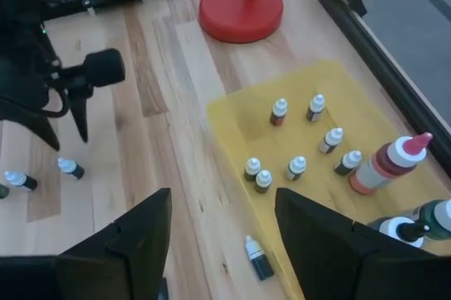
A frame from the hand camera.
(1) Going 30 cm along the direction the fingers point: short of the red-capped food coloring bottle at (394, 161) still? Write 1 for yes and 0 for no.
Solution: 0
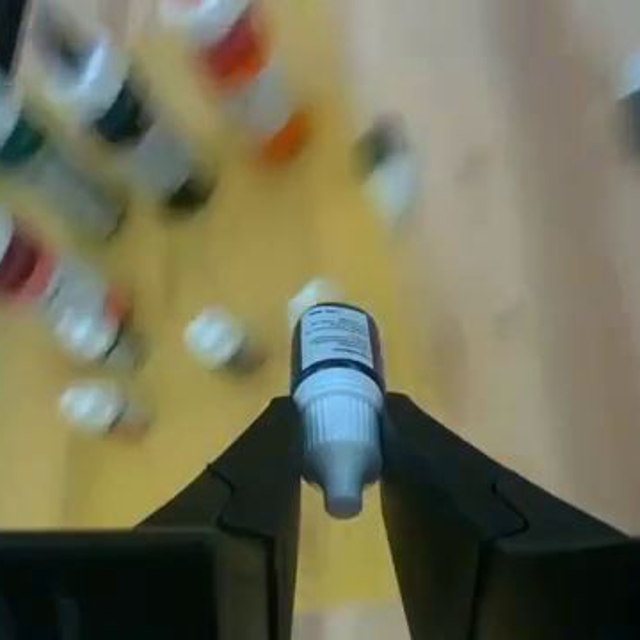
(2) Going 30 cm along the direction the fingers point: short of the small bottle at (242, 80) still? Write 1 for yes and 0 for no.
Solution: 0
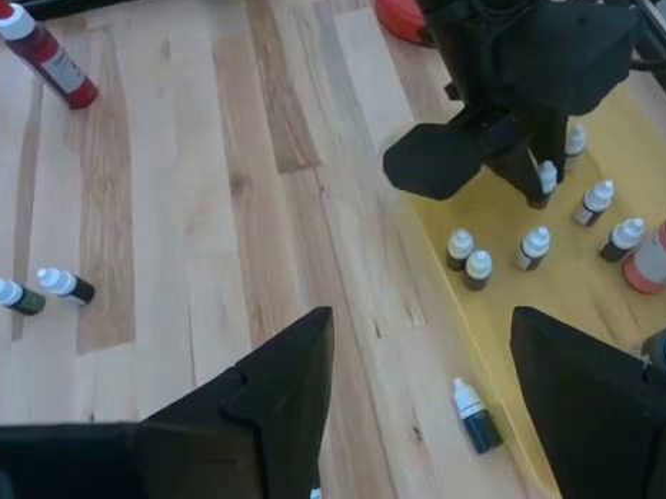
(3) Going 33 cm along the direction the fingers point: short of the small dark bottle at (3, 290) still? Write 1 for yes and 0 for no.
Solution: 0
